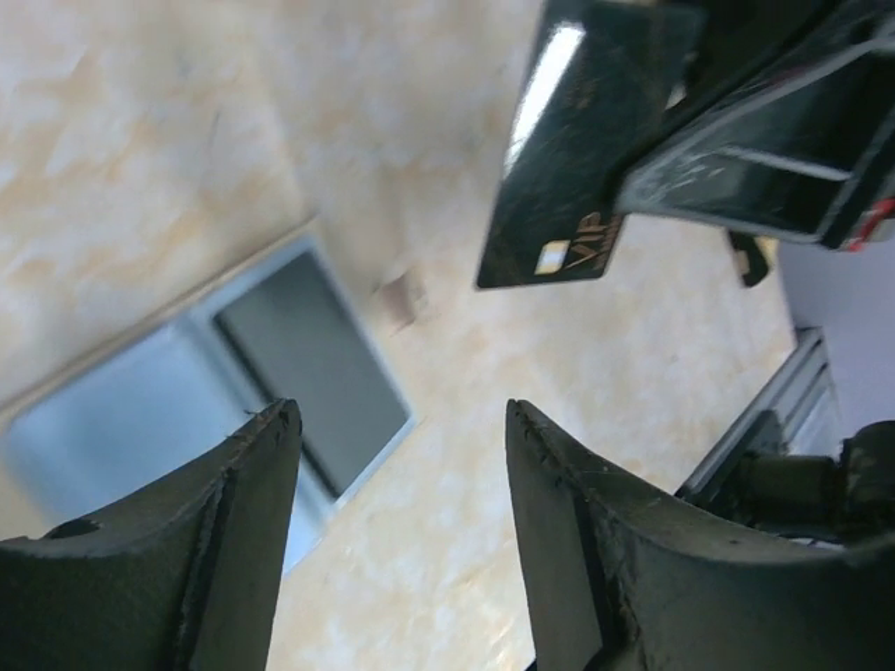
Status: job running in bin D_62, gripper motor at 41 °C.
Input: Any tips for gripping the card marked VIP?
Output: Grip it lightly by its edges so it doesn't bend or get scratched.
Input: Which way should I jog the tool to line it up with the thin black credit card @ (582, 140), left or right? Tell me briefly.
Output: Should be right.
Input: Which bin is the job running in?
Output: The job is running in bin D_62.
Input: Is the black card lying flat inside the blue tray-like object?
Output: No, it's outside that object, up near the top of the view.
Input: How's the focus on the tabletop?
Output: Soft and blurry.
